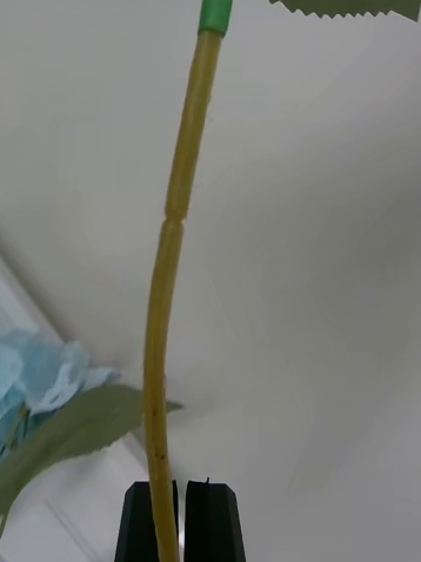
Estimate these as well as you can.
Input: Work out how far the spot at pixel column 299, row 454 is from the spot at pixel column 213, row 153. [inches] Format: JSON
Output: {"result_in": 9.9}
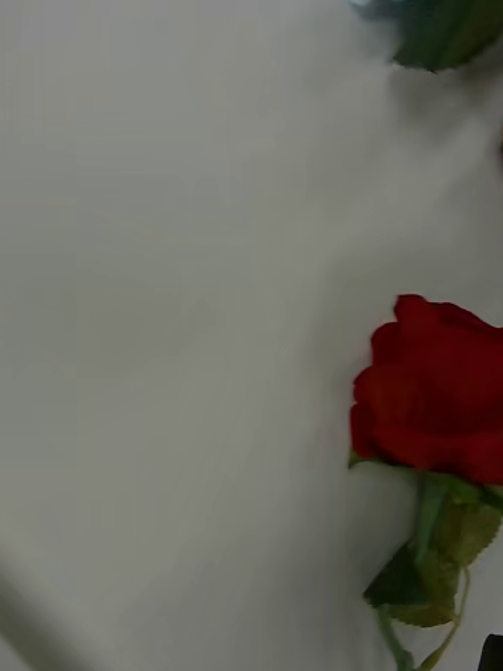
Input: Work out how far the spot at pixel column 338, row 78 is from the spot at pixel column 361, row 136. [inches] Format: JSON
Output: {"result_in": 1.1}
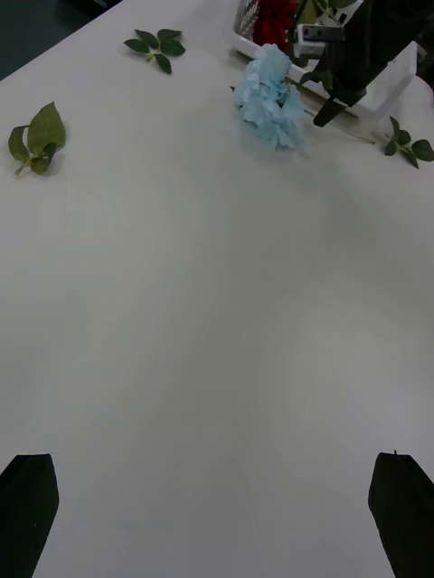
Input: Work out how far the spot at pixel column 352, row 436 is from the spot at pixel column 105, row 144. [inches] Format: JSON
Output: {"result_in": 18.9}
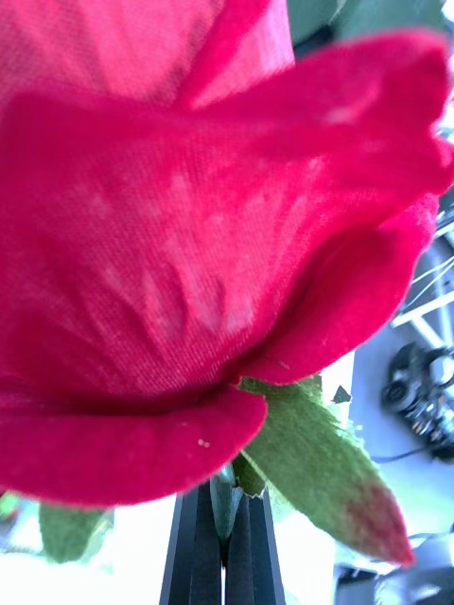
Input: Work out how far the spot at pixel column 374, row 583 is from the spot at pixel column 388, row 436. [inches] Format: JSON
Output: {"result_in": 67.3}
